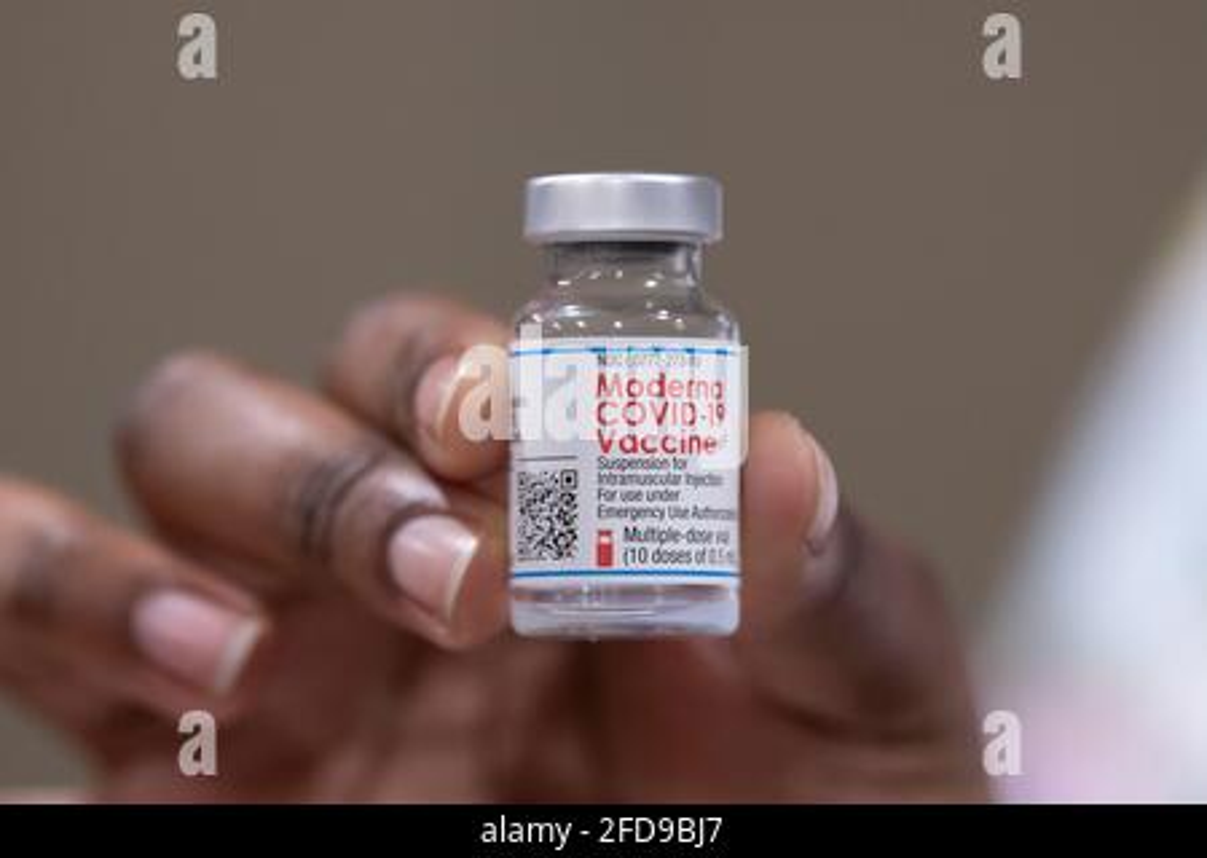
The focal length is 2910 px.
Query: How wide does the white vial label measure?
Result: About 2.5 centimeters.
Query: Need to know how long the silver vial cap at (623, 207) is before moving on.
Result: I'd guess 2.1 centimeters.
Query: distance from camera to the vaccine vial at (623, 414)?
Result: Depth: 29.9 centimeters.
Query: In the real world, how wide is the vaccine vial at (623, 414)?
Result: 2.3 centimeters wide.
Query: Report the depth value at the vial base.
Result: 30.5 centimeters from the camera.
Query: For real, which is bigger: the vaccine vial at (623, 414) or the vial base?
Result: The vaccine vial comes out bigger.
